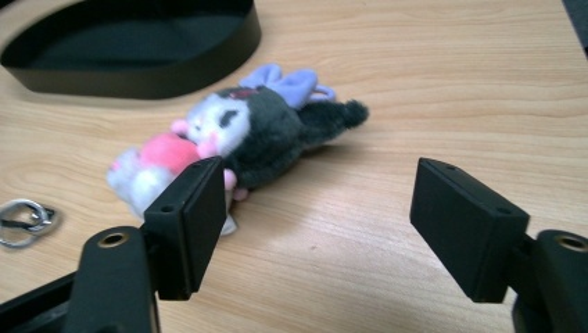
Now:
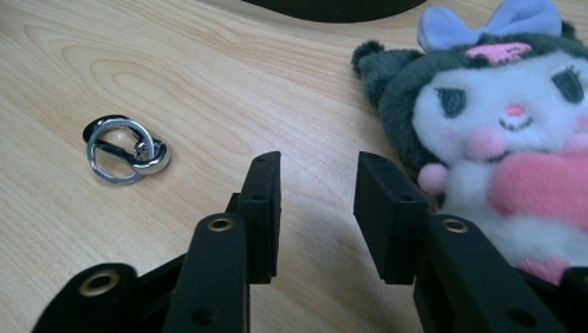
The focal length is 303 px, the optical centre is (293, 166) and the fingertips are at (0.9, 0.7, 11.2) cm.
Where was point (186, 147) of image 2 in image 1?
[73, 209]
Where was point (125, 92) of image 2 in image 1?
[28, 184]
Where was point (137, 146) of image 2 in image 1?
[33, 216]
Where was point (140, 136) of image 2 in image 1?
[35, 209]
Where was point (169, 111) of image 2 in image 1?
[61, 188]
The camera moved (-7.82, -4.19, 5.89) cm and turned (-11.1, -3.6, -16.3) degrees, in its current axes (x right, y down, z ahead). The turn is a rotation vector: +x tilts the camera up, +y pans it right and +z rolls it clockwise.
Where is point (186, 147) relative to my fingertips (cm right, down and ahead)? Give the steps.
In image 1: (73, 209)
Lens distortion: small
Without the rotation = (73, 209) rotated by (11.1, 3.6, 16.3) degrees = (104, 91)
Disparity in x = 104 - 186 = -82 px
Pixels from centre = 104 - 293 = -189 px
Depth = (focal length · move right - pixels from centre · move ahead) / disparity = (303 · (-7.82) - (-189) · 5.89) / (-82) = (-2369.46 - (-1113.21)) / (-82) = -1256.25 / (-82) = 15.3 cm
Right of the camera = (x - centre x) · depth / focal length = (186 - 293) · 15.3 / 303 = -5.4 cm
Down from the camera = (y - centre y) · depth / focal length = (147 - 166) · 15.3 / 303 = -1.0 cm
Offset = (right, down, depth) - fingertips = (-5.4, -1.0, 15.3) - (0.9, 0.7, 11.2) = (-6.3, -1.7, 4.1) cm
Between the fingers? no
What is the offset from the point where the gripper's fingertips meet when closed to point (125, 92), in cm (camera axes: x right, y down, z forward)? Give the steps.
In image 1: (28, 184)
Lens distortion: small
Without the rotation = (28, 184) rotated by (11.1, 3.6, 16.3) degrees = (66, 55)
Disparity in x = 66 - 125 = -59 px
Pixels from centre = 66 - 293 = -227 px
Depth = (focal length · move right - pixels from centre · move ahead) / disparity = (303 · (-7.82) - (-227) · 5.89) / (-59) = (-2369.46 - (-1337.03)) / (-59) = -1032.43 / (-59) = 17.5 cm
Right of the camera = (x - centre x) · depth / focal length = (125 - 293) · 17.5 / 303 = -9.7 cm
Down from the camera = (y - centre y) · depth / focal length = (92 - 166) · 17.5 / 303 = -4.3 cm
Offset = (right, down, depth) - fingertips = (-9.7, -4.3, 17.5) - (0.9, 0.7, 11.2) = (-10.6, -5.0, 6.3) cm
Between the fingers? no
